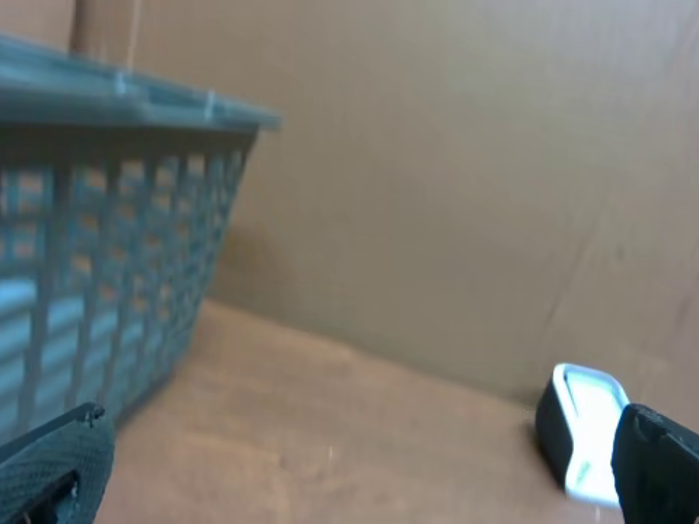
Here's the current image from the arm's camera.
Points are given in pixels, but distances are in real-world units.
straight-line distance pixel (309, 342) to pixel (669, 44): 0.555 m
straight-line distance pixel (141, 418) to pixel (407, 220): 0.381 m
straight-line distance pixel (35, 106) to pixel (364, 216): 0.491 m
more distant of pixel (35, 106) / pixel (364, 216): Pixel (364, 216)
